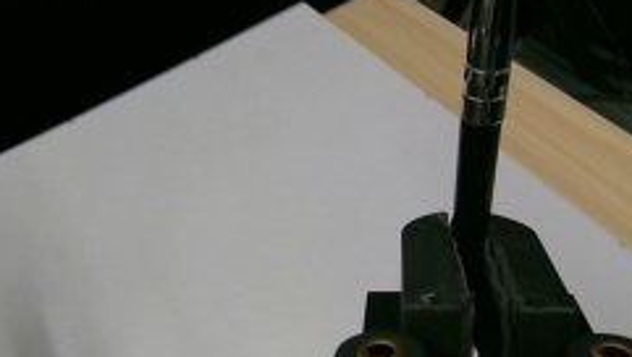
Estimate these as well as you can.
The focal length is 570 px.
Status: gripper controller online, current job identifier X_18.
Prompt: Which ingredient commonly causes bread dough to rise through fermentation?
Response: Yeast

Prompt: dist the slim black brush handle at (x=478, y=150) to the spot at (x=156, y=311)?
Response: The slim black brush handle at (x=478, y=150) and the spot at (x=156, y=311) sit about 341 millimetres from each other.

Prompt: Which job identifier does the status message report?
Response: The reported job identifier is X_18.

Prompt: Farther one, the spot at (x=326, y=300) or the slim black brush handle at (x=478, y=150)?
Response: Out of the spot at (x=326, y=300) and the slim black brush handle at (x=478, y=150), the one further from the camera is the spot at (x=326, y=300).

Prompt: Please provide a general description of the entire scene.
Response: A dark gripper at the lower right holds a slim black object with a shiny, ringed metallic section above its jaws. Beneath it lies a plain, light grey or white flat surface, bordered at the upper right by a pale strip resembling wood. The remaining background is very dark.

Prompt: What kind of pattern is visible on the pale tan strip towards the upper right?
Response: A wood-like grain

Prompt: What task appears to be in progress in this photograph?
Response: Gripping a slim, rod-like object

